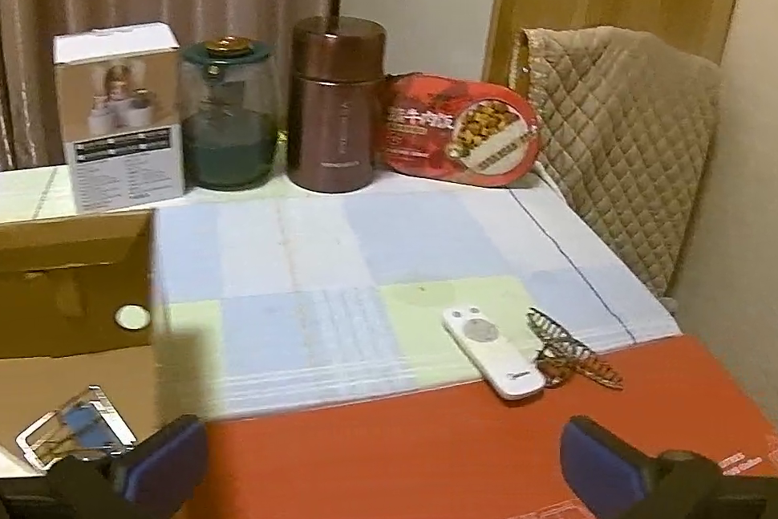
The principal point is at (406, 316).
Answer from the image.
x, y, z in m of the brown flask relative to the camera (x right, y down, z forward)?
(-0.054, -0.243, 0.627)
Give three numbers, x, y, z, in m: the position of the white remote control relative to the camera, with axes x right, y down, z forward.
(0.079, 0.052, 0.505)
